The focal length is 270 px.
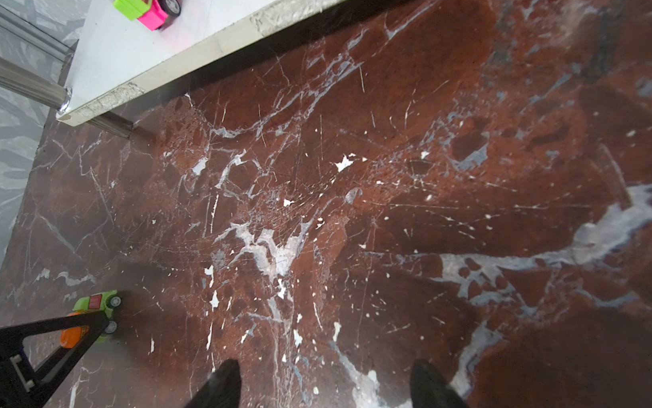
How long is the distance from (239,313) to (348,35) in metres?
0.212

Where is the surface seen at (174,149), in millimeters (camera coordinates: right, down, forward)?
(-165, -55, 294)

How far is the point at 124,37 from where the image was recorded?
0.856 ft

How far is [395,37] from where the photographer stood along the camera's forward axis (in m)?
0.191

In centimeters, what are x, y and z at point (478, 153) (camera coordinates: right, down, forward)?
(8.1, -2.5, 14.7)

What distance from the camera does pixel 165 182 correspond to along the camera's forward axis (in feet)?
0.940

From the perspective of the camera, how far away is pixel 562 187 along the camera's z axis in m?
0.126

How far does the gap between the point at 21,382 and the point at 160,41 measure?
25.9 centimetres

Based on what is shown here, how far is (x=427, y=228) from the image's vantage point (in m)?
0.149

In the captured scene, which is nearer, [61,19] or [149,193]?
[149,193]

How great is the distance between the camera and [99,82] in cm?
26.7

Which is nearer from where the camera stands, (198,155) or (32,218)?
(198,155)

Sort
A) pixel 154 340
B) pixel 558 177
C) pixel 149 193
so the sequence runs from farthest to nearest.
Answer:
1. pixel 149 193
2. pixel 154 340
3. pixel 558 177

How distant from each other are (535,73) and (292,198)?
15.6cm

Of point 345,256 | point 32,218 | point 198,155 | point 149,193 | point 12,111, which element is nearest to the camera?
point 345,256

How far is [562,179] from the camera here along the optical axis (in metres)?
0.127

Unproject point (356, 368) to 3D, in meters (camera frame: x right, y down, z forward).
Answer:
(0.017, 0.086, 0.147)

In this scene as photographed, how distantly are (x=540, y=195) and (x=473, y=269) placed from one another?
0.044 meters

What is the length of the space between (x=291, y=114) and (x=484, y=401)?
0.206 m

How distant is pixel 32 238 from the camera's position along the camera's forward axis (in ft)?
1.467

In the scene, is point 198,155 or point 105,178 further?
point 105,178

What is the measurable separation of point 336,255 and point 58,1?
0.797 meters

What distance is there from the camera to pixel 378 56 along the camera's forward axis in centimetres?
19.5
